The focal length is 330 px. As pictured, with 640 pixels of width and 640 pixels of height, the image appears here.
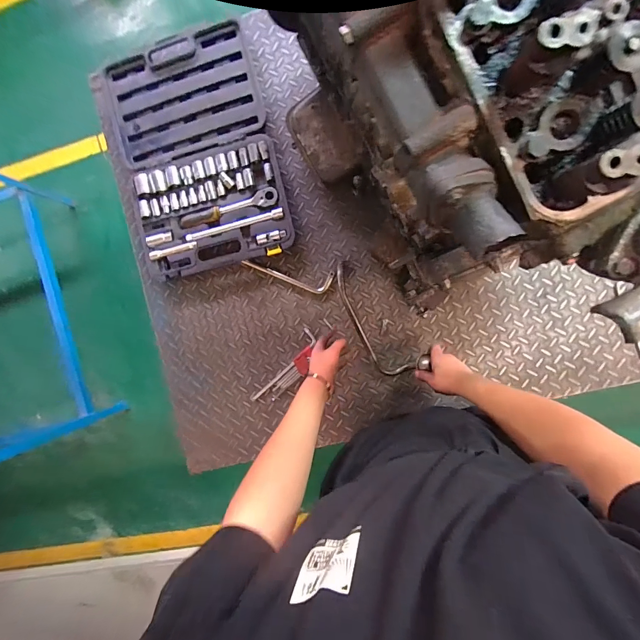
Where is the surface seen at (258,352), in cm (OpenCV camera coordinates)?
(-15.7, 8.2, 83.9)

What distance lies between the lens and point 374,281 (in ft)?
2.628

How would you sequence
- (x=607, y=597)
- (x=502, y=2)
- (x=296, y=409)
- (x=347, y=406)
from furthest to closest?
(x=347, y=406) → (x=296, y=409) → (x=502, y=2) → (x=607, y=597)

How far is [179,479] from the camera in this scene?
1891mm

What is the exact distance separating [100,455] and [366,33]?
6.642ft

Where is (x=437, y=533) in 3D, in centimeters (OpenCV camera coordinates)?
(8.2, 14.9, 23.2)

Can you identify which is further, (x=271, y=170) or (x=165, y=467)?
(x=165, y=467)

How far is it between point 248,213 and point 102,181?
1.255 m

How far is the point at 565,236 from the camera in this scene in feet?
0.960

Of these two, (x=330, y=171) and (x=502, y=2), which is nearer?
(x=502, y=2)

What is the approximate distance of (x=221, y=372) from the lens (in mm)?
851

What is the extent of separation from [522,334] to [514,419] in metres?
0.369

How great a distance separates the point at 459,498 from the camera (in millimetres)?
263

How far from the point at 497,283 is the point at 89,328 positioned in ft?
5.585

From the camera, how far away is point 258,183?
78.6 cm

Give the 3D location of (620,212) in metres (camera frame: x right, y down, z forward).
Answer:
(0.258, -0.092, 0.285)

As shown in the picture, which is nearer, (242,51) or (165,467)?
(242,51)

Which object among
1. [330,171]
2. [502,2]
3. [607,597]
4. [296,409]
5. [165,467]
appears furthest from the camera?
[165,467]

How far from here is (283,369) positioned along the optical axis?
0.825 m

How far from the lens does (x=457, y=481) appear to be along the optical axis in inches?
11.31

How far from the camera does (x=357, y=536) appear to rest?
0.253 meters

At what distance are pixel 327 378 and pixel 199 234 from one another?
19.05 inches

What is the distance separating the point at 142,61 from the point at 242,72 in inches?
9.64
